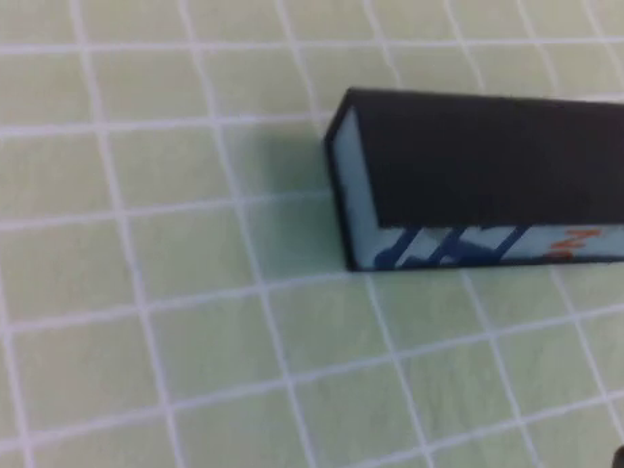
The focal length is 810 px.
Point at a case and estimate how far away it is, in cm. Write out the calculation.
Location: (519, 162)
Edge pixels: (512, 99), (519, 264)
Size in pixels = sqrt((519 - 512)^2 + (264 - 99)^2) = 165 px
Real size ≈ 7.2 cm
Depth = focal length * real size / size in pixels = 810 * 7.2 / 165 = 35.3 cm
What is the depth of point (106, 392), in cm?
28.8
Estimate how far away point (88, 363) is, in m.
0.290
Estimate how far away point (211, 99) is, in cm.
35.3
